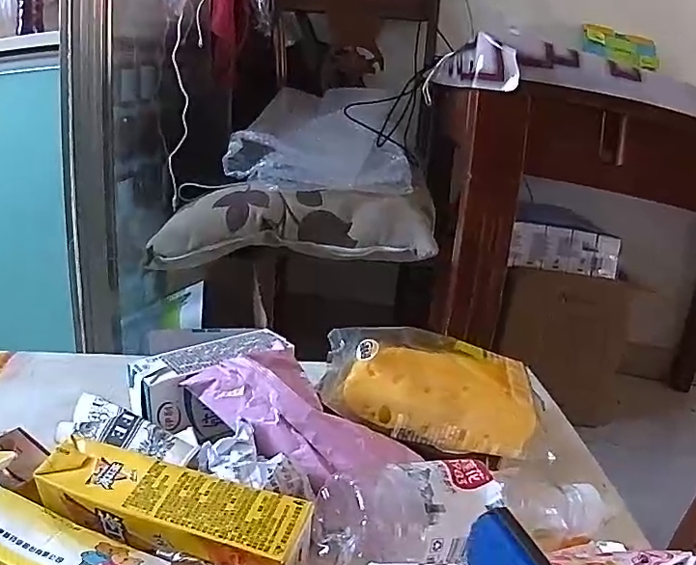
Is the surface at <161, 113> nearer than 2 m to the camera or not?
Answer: yes
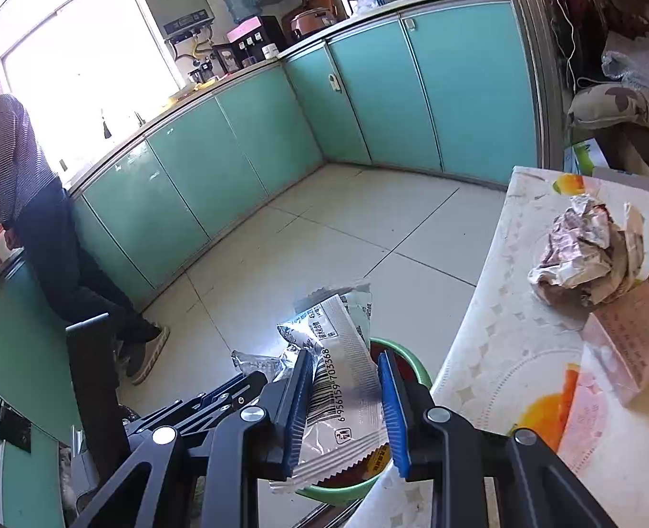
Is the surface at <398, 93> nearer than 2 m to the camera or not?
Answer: yes
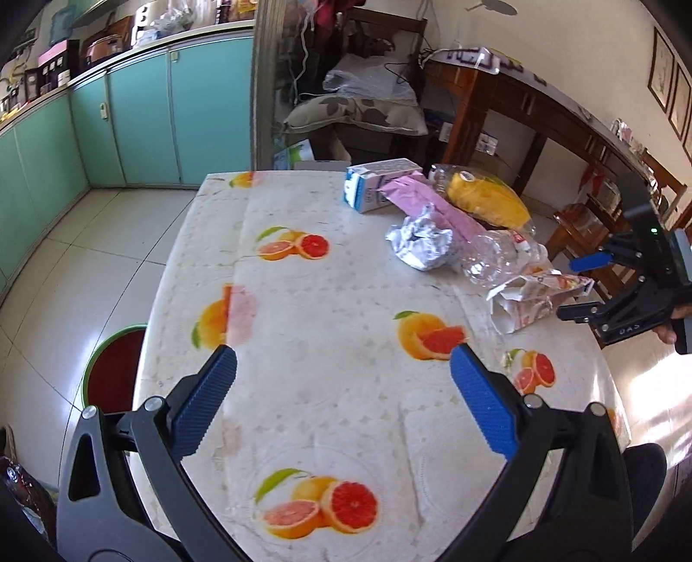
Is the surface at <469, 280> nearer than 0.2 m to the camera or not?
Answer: no
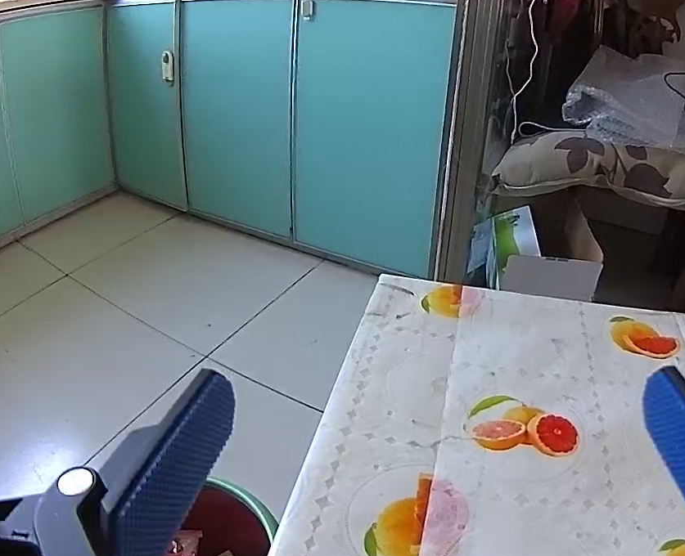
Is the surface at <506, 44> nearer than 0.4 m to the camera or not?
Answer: no
